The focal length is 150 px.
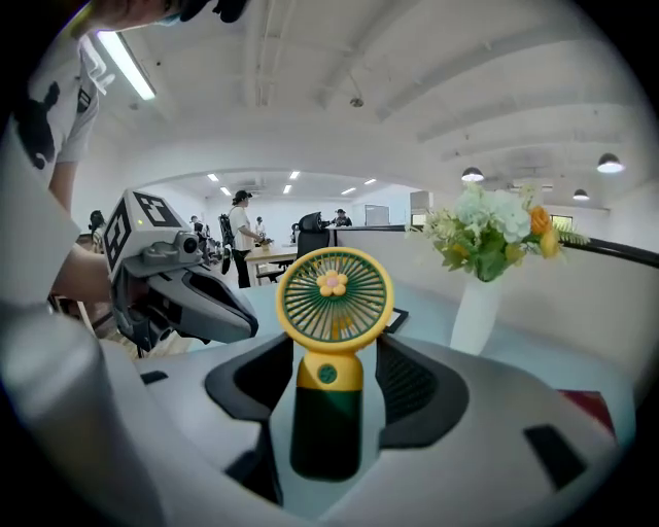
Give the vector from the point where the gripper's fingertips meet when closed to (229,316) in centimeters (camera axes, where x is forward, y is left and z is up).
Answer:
(0.3, 8.0, 0.7)

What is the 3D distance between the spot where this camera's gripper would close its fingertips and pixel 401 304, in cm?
47.3

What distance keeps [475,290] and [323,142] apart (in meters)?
3.452

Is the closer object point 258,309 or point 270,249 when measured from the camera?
point 258,309

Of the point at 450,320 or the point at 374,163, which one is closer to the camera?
the point at 450,320

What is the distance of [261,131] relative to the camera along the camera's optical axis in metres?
2.133

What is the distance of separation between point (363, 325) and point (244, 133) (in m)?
3.375

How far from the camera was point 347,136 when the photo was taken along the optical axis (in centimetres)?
280.0

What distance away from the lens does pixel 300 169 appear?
2.622m

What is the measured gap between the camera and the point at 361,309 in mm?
87

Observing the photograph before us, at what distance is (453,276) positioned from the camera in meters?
0.476

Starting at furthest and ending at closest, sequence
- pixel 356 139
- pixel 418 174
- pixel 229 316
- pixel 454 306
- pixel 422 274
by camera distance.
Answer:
1. pixel 418 174
2. pixel 356 139
3. pixel 422 274
4. pixel 454 306
5. pixel 229 316

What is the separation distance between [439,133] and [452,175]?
199.6cm

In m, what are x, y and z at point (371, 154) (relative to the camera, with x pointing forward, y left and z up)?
(3.136, -0.836, 2.442)

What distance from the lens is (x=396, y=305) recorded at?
19.65 inches

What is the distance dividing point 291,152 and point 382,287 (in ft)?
10.559

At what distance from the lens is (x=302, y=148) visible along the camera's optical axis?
2.524m

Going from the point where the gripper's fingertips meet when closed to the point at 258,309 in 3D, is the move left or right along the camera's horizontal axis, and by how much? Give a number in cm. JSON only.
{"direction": "left", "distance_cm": 26.2}

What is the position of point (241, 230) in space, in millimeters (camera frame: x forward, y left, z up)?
(1880, 1248, 412)

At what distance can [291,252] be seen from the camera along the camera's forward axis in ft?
5.682

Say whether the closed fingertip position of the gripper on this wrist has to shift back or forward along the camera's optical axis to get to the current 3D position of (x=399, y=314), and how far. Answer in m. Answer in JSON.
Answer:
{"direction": "forward", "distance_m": 0.315}

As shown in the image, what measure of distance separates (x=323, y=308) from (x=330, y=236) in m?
1.107

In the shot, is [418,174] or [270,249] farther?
[418,174]

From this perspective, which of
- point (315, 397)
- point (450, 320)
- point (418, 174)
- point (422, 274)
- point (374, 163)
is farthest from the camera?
point (418, 174)

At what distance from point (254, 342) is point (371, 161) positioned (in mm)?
3989

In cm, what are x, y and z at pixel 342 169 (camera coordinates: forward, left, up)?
(296.6, -15.7, 190.6)

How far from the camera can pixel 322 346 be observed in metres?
0.075
